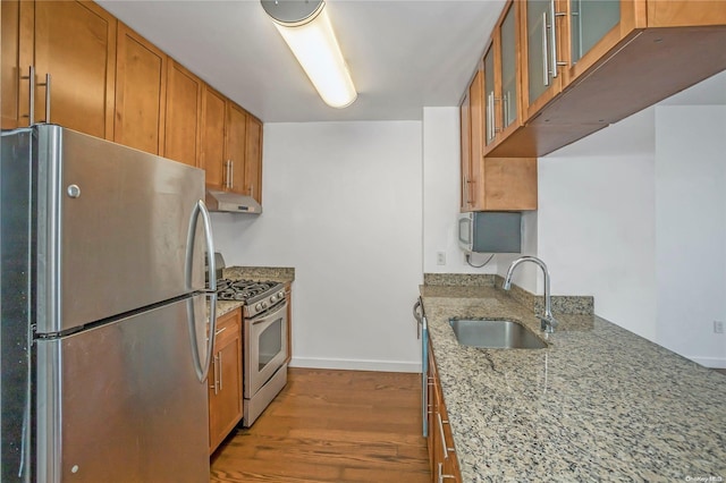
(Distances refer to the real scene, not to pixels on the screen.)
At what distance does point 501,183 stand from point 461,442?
5.35 ft

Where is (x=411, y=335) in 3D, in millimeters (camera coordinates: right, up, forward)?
(450, -873, 3316)

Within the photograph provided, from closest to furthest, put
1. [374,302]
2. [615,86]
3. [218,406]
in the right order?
[615,86], [218,406], [374,302]

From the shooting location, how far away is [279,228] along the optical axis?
345 centimetres

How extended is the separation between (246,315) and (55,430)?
140cm

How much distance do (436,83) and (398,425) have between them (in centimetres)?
237

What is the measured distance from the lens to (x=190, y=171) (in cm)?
154

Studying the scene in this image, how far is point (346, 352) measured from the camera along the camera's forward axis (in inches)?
133

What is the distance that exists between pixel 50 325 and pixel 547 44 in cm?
168

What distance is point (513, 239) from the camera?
228cm

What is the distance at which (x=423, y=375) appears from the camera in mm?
2270

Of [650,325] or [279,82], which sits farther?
[279,82]

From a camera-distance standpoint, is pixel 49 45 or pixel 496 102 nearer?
pixel 49 45

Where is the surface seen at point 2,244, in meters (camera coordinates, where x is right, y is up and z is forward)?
(-1.01, -0.01, 1.00)

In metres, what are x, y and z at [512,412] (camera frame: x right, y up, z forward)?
(0.38, -0.44, 0.91)

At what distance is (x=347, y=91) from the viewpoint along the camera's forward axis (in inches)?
92.4

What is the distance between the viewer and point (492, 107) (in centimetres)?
181

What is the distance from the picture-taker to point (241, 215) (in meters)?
3.47

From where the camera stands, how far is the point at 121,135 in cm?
173

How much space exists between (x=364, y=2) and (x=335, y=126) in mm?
1849

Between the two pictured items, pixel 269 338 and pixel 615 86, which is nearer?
pixel 615 86

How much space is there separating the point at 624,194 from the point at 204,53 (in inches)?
97.2

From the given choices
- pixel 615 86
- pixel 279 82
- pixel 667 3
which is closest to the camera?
pixel 667 3
